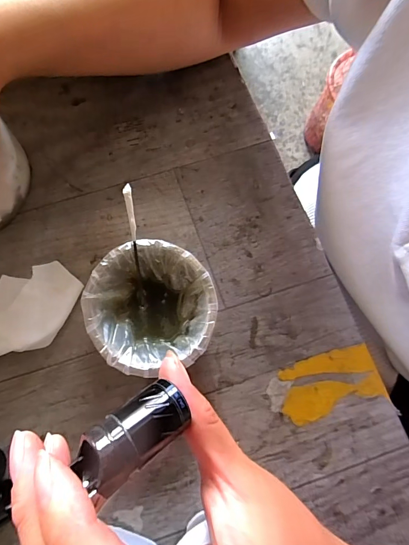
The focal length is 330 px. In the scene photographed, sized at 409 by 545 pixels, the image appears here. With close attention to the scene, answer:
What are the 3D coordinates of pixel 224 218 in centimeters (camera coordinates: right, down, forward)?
(1.3, -5.0, 28.1)

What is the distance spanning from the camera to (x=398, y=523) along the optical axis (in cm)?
27.3

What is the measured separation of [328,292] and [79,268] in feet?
0.660

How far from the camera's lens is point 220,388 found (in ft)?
0.862

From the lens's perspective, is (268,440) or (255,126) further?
(255,126)

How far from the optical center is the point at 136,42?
209 mm

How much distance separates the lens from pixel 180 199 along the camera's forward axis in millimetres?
276

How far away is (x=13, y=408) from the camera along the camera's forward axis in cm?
23.3

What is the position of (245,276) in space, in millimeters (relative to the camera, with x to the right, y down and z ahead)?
(28, -1, 278)

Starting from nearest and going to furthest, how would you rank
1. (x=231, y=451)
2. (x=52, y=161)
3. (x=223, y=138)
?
(x=231, y=451) → (x=52, y=161) → (x=223, y=138)

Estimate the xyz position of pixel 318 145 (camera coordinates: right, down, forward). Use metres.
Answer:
(0.358, -0.437, 1.121)

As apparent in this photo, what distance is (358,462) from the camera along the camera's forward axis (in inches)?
10.78

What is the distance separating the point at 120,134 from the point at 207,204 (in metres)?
0.103

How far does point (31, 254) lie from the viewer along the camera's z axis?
0.814ft

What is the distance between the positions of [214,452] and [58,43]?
231 millimetres

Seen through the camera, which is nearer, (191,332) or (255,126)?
(191,332)

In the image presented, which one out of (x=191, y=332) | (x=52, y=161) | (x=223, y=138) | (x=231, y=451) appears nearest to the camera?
(x=231, y=451)

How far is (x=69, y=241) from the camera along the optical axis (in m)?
0.255

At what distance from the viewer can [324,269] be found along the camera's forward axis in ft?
0.949

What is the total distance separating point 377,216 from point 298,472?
209 mm

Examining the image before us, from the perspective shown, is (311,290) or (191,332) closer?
(191,332)

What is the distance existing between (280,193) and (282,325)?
0.110 m
